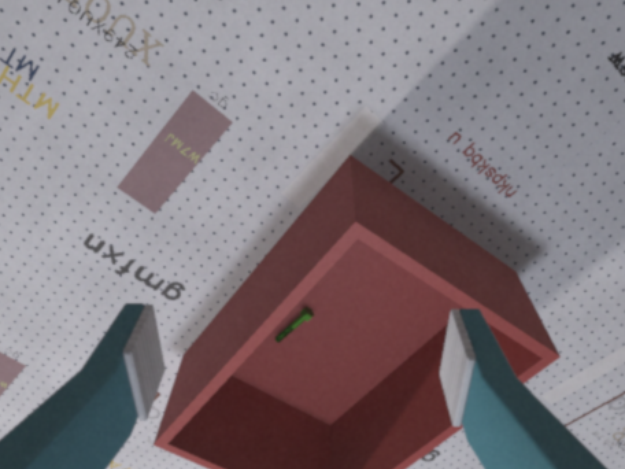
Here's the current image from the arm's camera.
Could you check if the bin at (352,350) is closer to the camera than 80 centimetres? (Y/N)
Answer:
Y.
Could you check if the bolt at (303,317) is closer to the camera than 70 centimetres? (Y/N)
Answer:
Y.
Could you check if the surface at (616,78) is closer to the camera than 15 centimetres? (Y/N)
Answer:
N.
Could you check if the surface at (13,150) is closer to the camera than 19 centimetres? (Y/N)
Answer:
N.
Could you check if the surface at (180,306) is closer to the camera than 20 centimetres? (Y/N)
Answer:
N.
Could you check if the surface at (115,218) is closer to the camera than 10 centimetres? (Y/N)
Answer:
N.
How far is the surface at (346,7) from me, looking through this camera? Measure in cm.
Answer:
23.9
